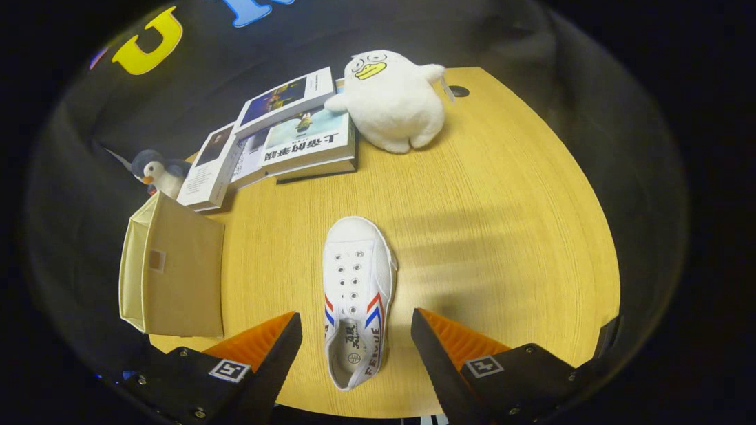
Determine whether the white canvas shoe is narrower than 20 cm. Yes or no?
Yes.

